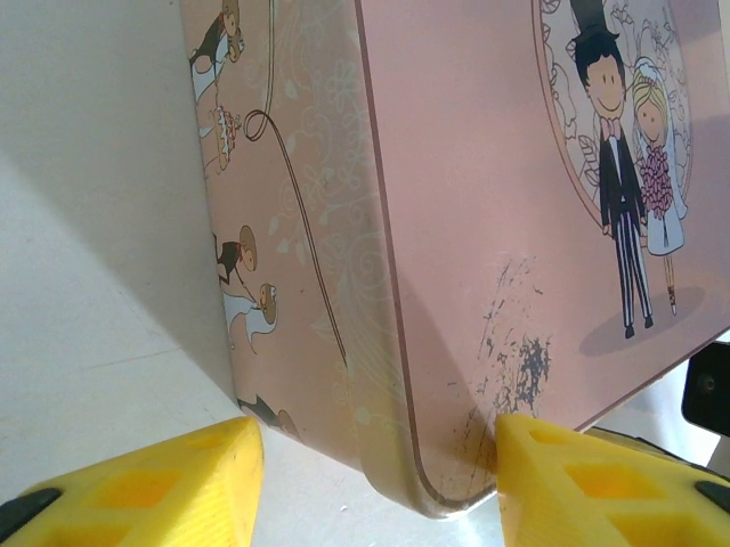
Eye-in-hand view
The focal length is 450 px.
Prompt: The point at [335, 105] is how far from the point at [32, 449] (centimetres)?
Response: They're about 11.2 cm apart.

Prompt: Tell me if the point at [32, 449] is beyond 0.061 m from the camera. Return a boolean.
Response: True

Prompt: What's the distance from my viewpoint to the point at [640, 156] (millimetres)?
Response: Estimated at 144 mm.

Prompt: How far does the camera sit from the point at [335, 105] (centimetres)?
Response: That's 8.4 cm.

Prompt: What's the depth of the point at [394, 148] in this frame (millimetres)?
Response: Looks like 82 mm.

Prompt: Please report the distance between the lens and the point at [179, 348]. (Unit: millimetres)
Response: It's roughly 135 mm from the lens.

